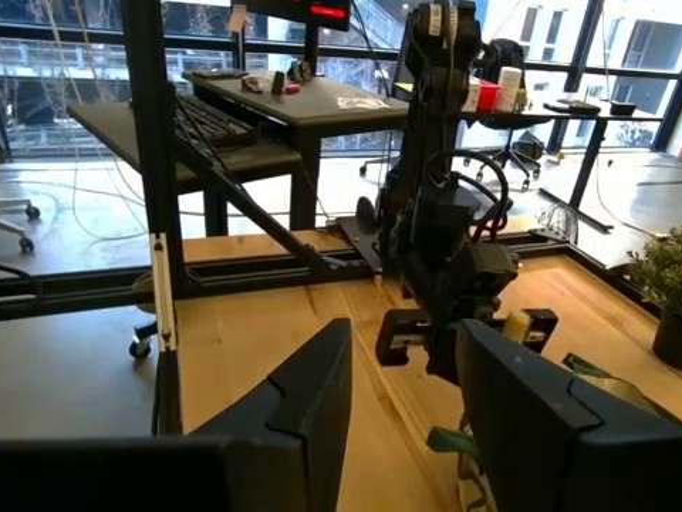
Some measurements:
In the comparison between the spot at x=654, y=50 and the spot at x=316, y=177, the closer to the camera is the spot at x=316, y=177.
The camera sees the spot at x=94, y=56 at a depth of 3251 mm.
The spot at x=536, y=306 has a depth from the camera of 726 mm.
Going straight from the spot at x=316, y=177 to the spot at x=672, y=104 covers 5435 mm.
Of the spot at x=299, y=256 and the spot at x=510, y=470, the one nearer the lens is the spot at x=510, y=470.
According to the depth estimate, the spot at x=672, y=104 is 4830 mm from the camera.
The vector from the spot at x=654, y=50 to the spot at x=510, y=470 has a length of 5876 mm.
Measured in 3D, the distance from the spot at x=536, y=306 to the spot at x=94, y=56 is 3544 mm.
